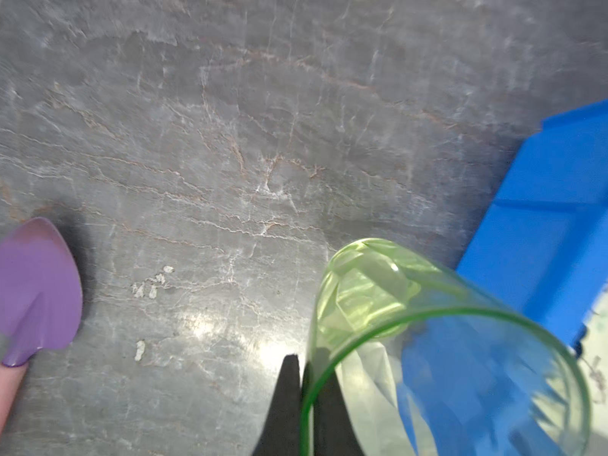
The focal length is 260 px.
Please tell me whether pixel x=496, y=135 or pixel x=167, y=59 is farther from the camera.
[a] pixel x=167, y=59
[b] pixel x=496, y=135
b

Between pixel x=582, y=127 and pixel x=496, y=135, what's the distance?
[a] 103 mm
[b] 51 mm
b

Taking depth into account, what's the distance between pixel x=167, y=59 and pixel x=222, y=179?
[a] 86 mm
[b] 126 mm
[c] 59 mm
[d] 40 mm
a

